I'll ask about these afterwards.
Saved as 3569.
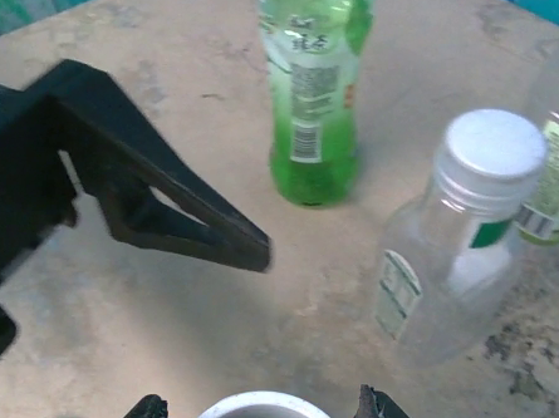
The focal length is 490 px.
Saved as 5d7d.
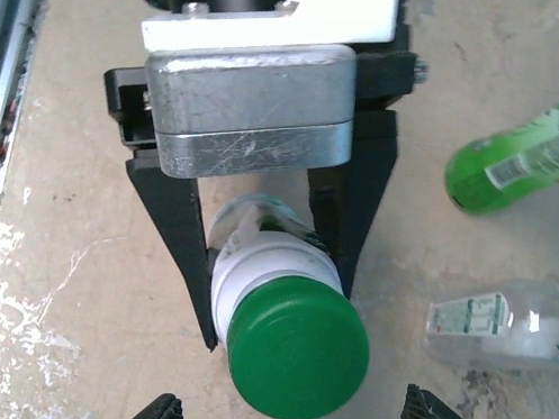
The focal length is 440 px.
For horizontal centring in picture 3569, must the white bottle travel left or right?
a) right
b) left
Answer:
b
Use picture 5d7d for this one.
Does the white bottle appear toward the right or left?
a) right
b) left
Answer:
a
